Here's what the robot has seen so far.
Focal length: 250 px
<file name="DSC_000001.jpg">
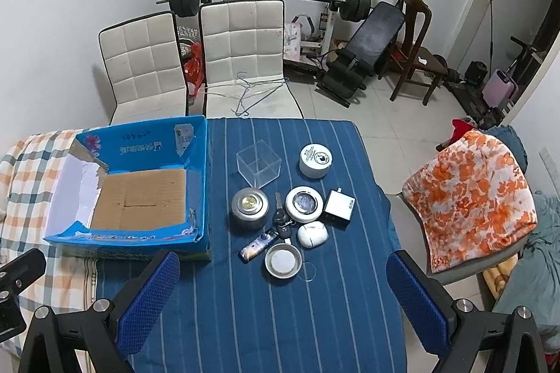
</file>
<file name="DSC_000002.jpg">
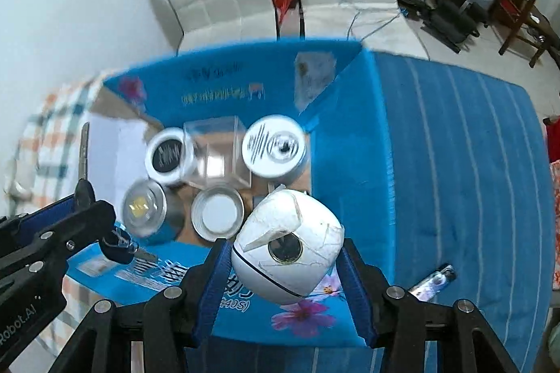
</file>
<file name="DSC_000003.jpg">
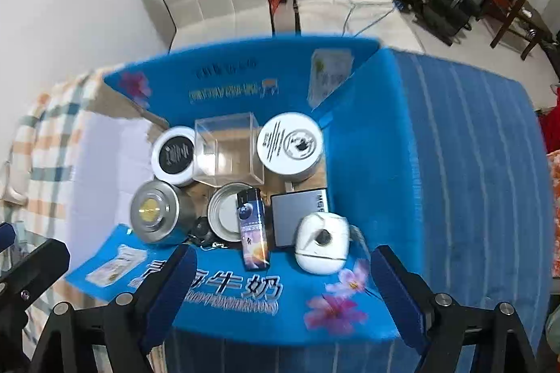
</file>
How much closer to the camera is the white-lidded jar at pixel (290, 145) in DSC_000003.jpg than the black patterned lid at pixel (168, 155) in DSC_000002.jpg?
3.9 cm

